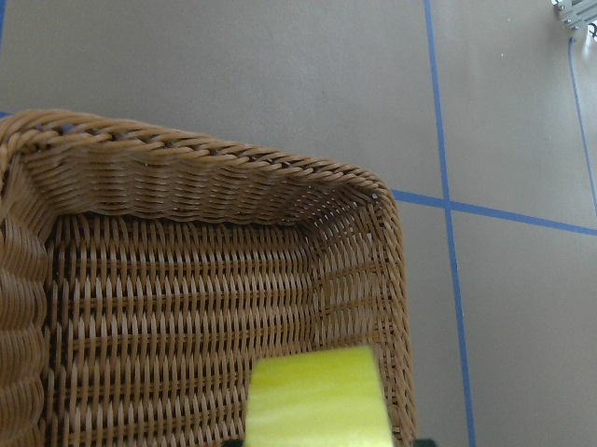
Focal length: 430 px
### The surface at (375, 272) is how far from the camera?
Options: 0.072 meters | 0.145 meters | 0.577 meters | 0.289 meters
0.289 meters

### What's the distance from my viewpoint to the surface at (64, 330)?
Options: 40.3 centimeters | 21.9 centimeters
21.9 centimeters

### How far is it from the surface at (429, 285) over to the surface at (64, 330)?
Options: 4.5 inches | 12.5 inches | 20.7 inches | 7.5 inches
12.5 inches

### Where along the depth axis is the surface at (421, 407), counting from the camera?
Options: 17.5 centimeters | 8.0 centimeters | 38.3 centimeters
38.3 centimeters

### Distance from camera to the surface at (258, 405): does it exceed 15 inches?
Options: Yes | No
No

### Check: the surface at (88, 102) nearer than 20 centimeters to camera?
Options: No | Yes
No

